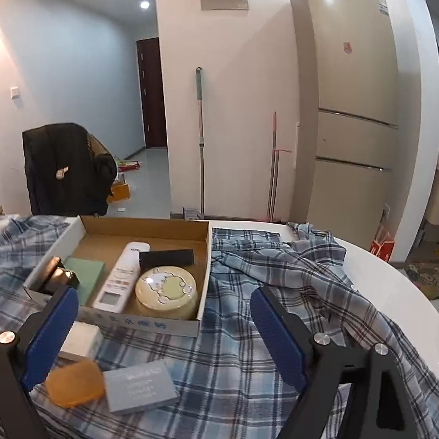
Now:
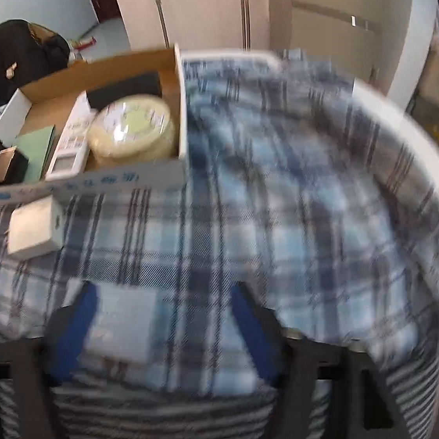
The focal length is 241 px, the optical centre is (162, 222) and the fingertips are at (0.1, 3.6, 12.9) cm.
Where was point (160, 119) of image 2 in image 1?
[188, 289]
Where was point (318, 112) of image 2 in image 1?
[307, 287]
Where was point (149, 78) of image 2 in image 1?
[187, 254]
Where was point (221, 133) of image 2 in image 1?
[230, 300]
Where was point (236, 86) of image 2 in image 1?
[250, 260]
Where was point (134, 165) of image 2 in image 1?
[164, 319]
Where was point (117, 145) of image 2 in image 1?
[155, 302]
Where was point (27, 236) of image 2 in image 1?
[69, 345]
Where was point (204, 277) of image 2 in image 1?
[198, 398]
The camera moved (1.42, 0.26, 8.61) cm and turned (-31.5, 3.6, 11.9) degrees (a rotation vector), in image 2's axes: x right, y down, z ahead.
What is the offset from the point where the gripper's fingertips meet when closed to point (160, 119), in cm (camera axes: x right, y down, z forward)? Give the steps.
Same point in image 1: (188, 289)
Lens distortion: too large to triangulate
Estimated depth ≈ 17.2 cm
Right of the camera ≈ -0.1 cm
Down from the camera ≈ -7.9 cm
Offset = (right, down, depth) − fingertips = (-0.1, -7.9, 17.2) − (0.1, 3.6, 12.9) = (-0.2, -11.5, 4.3) cm
Between the fingers? no
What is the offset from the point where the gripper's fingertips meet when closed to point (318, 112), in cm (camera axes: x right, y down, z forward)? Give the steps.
Same point in image 1: (307, 287)
Lens distortion: too large to triangulate
Estimated depth ≈ 18.6 cm
Right of the camera ≈ 15.8 cm
Down from the camera ≈ -11.0 cm
Offset = (right, down, depth) − fingertips = (15.8, -11.0, 18.6) − (0.1, 3.6, 12.9) = (15.7, -14.6, 5.7) cm
Between the fingers? no
